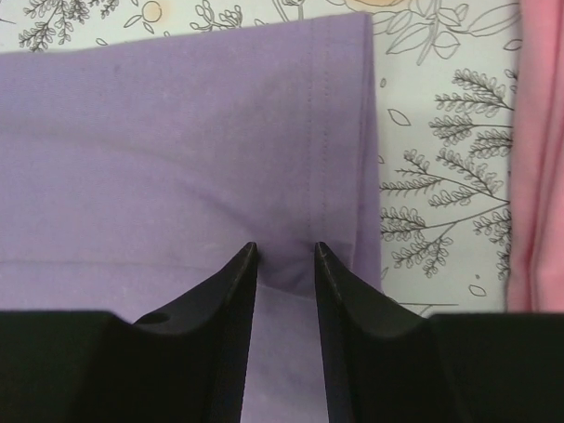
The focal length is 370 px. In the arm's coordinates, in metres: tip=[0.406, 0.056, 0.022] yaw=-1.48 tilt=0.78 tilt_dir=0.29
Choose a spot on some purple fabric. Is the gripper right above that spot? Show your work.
Purple fabric: pixel (146, 157)
Where the gripper would land: (288, 247)
Gap right in the image ≈ -0.065 m
Gap up in the image ≈ 0.038 m
Image right, in the arm's axes = (cos(yaw), sin(yaw)) = (cos(-1.48), sin(-1.48)) = (0.091, -0.996)
Image up, in the arm's axes = (-sin(yaw), cos(yaw)) = (0.996, 0.091)
Move = gap right × image right + gap up × image up = -0.065 × (0.091, -0.996) + 0.038 × (0.996, 0.091) = (0.032, 0.068) m
New position = tip + move = (0.406, 0.056) + (0.032, 0.068) = (0.438, 0.124) m
Distance to move = √(0.032² + 0.068²) = 0.075 m
Lined up (within 0.02 m)? 0.075 ≥ 0.02, so no
